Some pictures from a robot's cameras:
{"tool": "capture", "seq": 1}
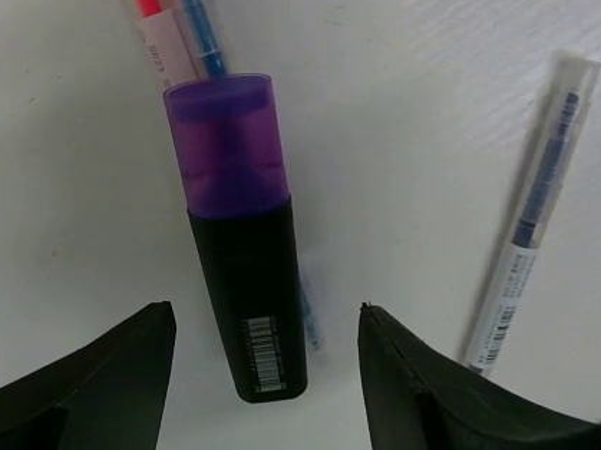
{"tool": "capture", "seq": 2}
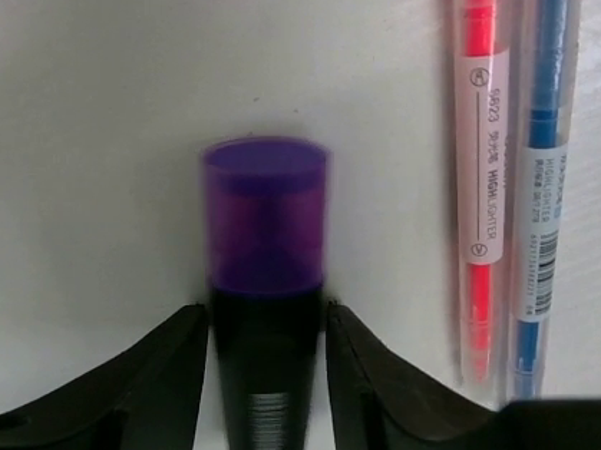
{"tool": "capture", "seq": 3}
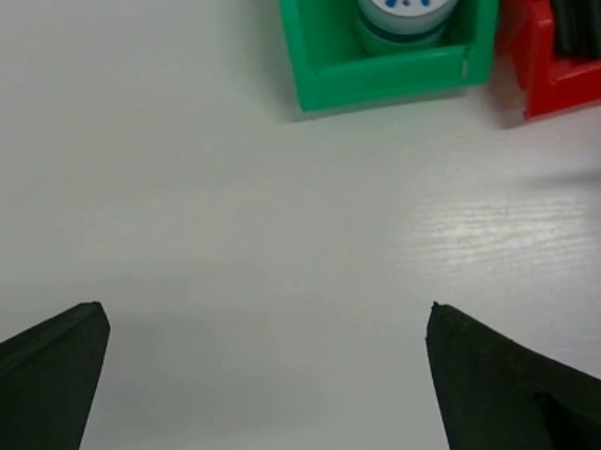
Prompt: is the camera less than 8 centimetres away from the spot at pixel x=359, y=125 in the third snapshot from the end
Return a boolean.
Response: false

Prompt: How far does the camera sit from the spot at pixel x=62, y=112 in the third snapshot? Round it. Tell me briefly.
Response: Maybe 41 centimetres.

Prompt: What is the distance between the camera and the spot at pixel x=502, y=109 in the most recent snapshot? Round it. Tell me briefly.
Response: About 38 centimetres.

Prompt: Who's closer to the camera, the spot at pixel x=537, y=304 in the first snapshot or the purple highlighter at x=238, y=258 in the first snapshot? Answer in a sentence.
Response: That would be the purple highlighter at x=238, y=258 in the first snapshot.

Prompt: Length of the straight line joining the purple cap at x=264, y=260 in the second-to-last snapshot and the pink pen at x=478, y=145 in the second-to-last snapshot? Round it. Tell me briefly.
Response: approx 5 centimetres

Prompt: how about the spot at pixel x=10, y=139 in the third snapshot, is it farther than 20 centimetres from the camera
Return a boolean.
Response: true

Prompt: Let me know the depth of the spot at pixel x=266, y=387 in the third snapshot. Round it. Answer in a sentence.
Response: It's 38 centimetres away.

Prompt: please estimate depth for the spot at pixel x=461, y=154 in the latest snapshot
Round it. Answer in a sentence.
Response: The depth is 38 centimetres.

